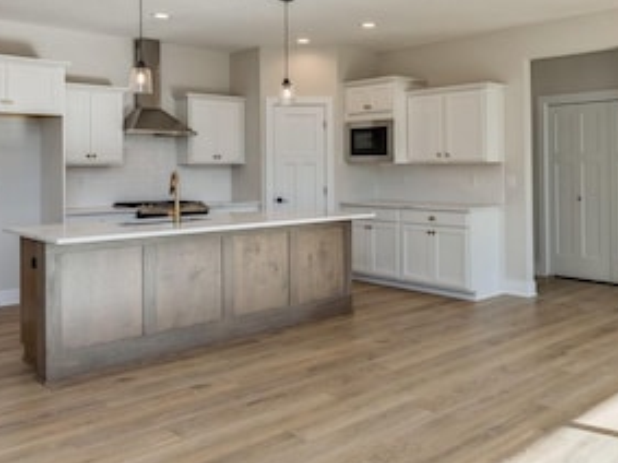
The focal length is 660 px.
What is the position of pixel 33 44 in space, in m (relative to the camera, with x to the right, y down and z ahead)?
(-2.61, -1.80, 6.41)

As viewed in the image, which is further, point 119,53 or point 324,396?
point 119,53

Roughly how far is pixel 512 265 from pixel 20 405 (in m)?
4.53

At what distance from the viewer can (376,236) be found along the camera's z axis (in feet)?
23.1

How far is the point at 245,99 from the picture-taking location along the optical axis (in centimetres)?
750

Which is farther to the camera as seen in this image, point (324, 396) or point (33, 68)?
point (33, 68)

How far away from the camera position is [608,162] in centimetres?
692

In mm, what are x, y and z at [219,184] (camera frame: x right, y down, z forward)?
(-1023, -569, 7794)

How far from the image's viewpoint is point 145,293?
178 inches

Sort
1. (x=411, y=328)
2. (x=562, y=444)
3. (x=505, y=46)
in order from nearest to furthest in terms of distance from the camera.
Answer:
(x=562, y=444) → (x=411, y=328) → (x=505, y=46)

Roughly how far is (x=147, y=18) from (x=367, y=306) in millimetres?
3345

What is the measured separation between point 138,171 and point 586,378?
4.98 m

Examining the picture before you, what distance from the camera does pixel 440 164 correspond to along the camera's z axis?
7072mm

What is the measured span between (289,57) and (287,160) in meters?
1.18

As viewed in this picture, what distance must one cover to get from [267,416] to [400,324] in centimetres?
211

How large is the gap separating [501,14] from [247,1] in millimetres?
2272

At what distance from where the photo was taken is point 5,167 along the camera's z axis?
6.44 meters

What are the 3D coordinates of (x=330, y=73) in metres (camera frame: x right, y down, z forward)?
(0.26, -1.80, 7.30)

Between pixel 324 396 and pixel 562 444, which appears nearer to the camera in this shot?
pixel 562 444

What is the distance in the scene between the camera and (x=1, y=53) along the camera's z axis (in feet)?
20.5

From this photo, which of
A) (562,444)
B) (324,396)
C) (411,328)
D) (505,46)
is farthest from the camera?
(505,46)

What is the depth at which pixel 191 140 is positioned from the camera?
729 cm

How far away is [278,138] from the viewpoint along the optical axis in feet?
24.1
